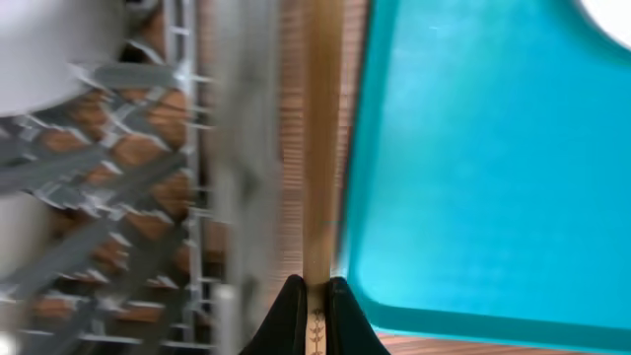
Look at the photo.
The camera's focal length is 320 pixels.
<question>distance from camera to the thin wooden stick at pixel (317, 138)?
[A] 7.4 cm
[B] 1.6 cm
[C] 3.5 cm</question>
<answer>A</answer>
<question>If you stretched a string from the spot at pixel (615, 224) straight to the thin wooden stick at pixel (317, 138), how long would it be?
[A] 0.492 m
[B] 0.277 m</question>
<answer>B</answer>
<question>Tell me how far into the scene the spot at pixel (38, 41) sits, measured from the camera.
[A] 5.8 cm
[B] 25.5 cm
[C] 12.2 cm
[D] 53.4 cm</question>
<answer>C</answer>
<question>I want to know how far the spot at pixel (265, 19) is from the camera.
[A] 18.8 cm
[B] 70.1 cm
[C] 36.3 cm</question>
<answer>A</answer>
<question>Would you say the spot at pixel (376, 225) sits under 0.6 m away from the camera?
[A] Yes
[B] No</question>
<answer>A</answer>
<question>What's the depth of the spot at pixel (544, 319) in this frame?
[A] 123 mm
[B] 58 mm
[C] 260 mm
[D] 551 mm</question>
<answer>C</answer>
